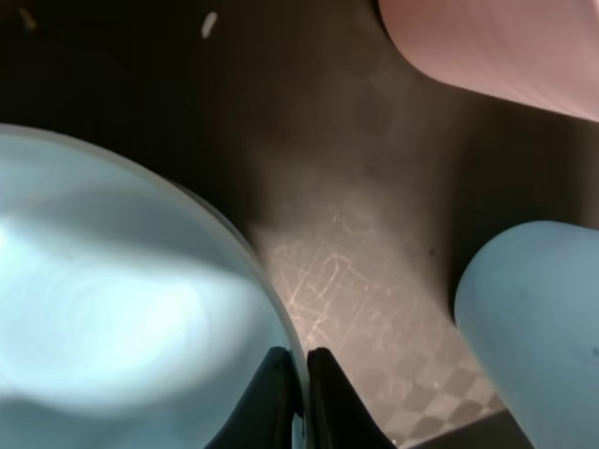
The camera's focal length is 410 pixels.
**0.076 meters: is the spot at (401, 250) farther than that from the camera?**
yes

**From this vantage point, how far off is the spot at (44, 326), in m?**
0.119 meters

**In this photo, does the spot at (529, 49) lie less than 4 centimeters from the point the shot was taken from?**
no

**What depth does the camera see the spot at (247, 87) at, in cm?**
11.5 centimeters

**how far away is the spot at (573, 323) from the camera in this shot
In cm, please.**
9.2 centimeters

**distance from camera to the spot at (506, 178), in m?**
0.137 meters

